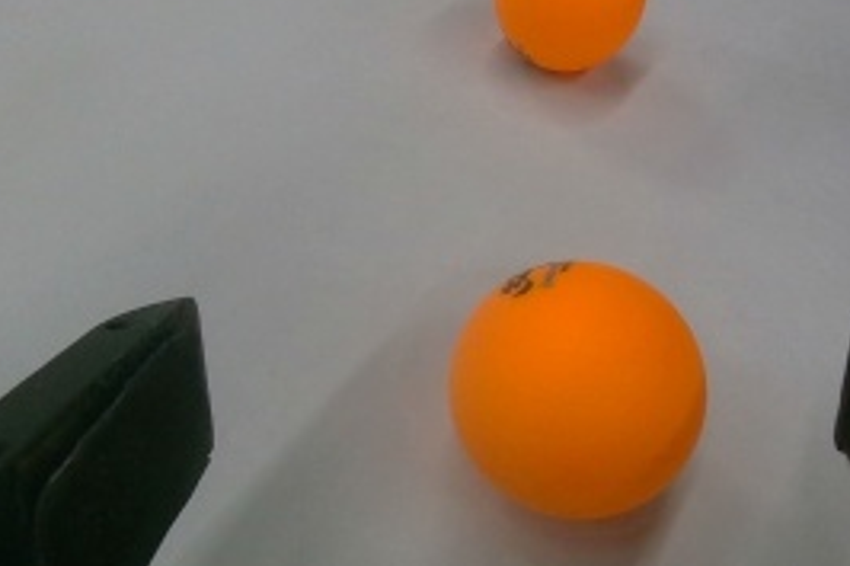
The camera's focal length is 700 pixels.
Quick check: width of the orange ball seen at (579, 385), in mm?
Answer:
Just about 37 mm.
